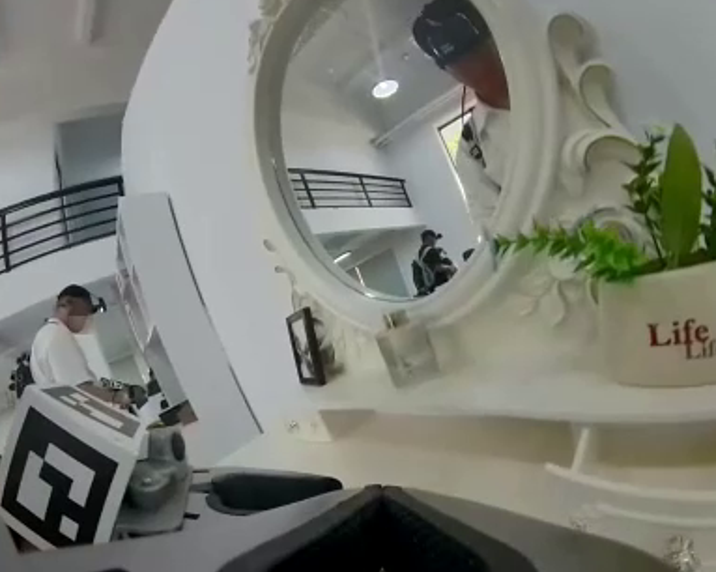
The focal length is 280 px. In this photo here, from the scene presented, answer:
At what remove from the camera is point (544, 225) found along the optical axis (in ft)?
0.83

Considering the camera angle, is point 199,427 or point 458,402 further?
point 199,427

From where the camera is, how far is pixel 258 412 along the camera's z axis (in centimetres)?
123.3

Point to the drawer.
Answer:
(679, 483)

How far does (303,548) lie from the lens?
5.4 centimetres

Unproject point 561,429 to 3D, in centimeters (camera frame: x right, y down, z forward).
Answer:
(23.2, 15.2, 24.2)

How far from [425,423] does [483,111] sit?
44.3 centimetres

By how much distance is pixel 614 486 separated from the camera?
3.47 inches

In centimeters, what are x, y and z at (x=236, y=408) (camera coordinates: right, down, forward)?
(-63.7, 59.8, 129.7)

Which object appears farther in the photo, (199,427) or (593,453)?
(199,427)

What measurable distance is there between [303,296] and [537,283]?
428 millimetres

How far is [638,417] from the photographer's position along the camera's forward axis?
11.6 cm

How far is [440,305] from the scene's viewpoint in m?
0.35

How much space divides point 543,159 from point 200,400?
1.49m

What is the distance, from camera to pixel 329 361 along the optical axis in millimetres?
555

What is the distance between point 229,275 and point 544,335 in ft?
3.15

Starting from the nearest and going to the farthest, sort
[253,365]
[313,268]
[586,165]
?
[586,165] → [313,268] → [253,365]

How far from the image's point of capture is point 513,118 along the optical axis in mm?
251
